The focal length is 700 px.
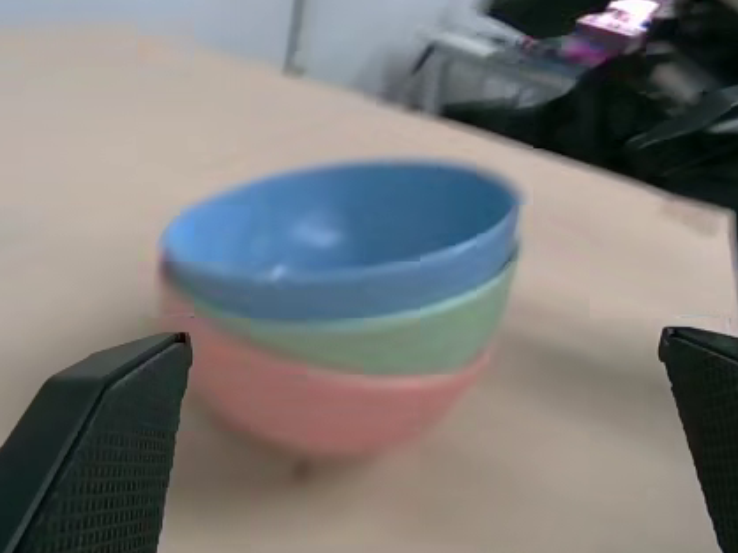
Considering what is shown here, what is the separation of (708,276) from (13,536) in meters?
0.604

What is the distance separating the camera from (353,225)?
12.63 inches

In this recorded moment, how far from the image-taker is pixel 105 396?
0.073 m

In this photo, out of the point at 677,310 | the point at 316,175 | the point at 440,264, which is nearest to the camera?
the point at 440,264

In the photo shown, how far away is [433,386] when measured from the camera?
0.775 ft

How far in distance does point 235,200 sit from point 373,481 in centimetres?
13.1

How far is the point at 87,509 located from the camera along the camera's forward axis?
6.6cm

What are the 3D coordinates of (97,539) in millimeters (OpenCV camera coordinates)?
(-27, 26, 68)

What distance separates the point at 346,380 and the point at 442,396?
0.039 metres

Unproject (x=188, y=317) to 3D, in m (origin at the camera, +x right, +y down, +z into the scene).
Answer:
(-0.060, 0.014, 0.230)

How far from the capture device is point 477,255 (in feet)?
0.750

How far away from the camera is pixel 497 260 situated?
240mm

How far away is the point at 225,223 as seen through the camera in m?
0.294

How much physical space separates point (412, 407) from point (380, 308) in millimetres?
41

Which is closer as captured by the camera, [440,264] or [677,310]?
[440,264]

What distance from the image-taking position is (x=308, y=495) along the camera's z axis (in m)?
0.253

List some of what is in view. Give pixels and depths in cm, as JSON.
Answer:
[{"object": "green bowl", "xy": [399, 331], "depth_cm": 22.0}, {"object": "pink bowl", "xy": [313, 394], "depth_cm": 22.4}]

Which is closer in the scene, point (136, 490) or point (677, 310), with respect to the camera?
point (136, 490)
